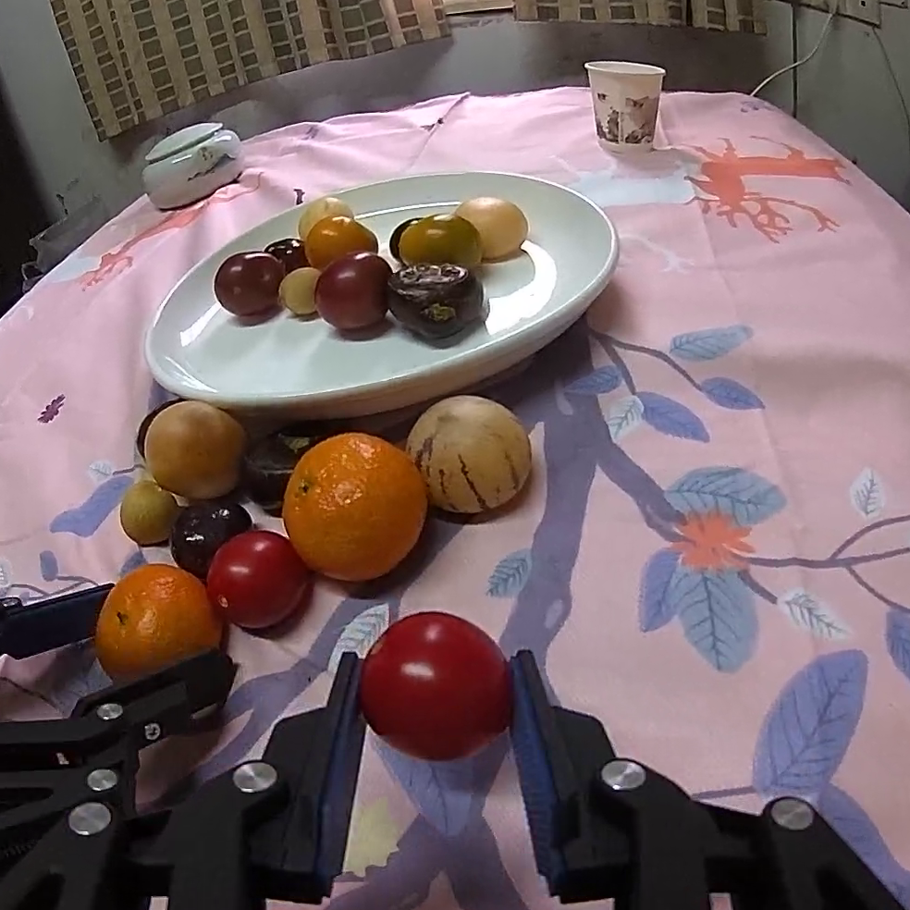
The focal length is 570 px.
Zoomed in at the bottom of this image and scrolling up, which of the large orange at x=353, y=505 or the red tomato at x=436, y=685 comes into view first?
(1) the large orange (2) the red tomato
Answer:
(2) the red tomato
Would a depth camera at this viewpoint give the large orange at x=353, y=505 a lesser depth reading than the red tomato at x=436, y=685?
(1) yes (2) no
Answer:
(2) no
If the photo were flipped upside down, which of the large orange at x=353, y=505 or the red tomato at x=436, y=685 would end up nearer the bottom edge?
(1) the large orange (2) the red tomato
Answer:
(1) the large orange
